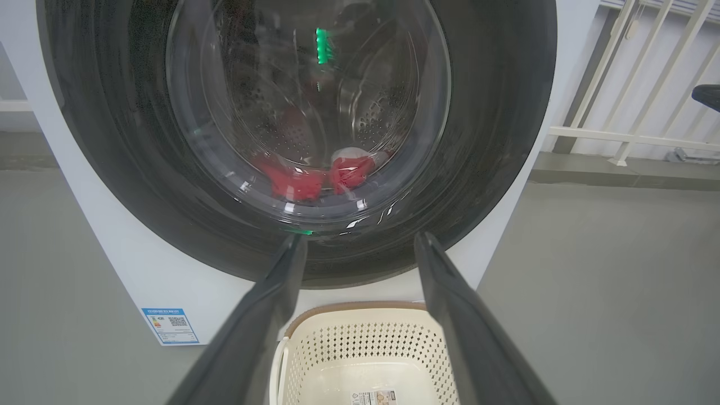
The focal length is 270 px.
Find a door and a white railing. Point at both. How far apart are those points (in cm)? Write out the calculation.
Door: pixel (484, 141), depth ~ 31.5 cm
White railing: pixel (634, 139), depth ~ 145.5 cm
Offset in the image plane ~ 143.1 cm
Depth offset = 145.5 - 31.5 = 114.0 cm
Straight-line distance = sqrt(offset in the image plane**2 + depth offset**2) = sqrt(143.1**2 + 114.0**2) = 183.0 cm
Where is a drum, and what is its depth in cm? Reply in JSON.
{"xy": [300, 127], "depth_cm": 39.6}
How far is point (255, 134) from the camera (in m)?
0.385
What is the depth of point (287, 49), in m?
0.320
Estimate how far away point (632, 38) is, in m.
1.274
